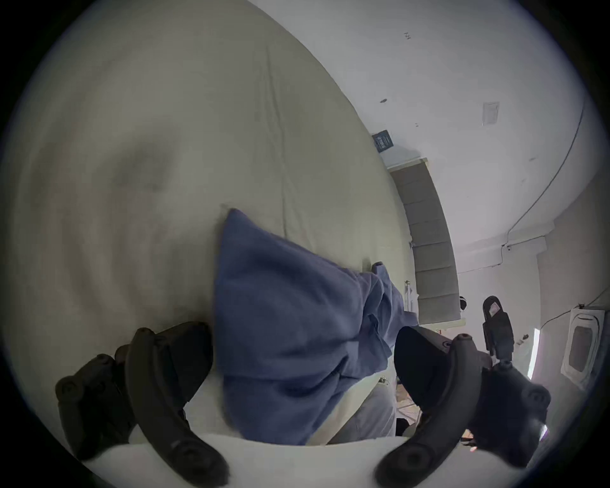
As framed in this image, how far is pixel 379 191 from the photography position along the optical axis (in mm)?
561

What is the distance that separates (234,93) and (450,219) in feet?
6.861

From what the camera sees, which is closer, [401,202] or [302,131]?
[302,131]

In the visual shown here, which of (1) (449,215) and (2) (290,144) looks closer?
(2) (290,144)

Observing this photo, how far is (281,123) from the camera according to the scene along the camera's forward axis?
6.68 inches

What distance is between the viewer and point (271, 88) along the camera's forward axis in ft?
0.542

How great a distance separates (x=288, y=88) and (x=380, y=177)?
57.3 centimetres

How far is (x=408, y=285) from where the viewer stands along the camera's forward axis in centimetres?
74.5

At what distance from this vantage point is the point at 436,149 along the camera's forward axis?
102.7 centimetres

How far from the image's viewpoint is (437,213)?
3.198 feet

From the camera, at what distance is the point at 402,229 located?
0.842 metres

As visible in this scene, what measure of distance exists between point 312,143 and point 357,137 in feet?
1.345

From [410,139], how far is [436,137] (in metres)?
0.216

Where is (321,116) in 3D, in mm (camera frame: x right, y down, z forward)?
(29, -237, 278)

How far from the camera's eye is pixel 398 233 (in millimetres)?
733

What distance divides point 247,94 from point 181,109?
82 millimetres

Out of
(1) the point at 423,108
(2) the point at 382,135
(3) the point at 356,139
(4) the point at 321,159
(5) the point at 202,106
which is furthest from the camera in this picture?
(2) the point at 382,135

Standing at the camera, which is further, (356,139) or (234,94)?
(356,139)

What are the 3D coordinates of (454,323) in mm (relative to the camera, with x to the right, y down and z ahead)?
(891, 471, 769)

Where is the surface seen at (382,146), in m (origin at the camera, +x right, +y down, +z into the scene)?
(0.545, -0.704, 1.091)

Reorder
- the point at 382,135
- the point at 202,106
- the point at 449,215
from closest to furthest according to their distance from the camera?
the point at 202,106 < the point at 382,135 < the point at 449,215

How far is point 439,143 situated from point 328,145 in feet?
4.400

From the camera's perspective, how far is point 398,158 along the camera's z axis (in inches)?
46.88
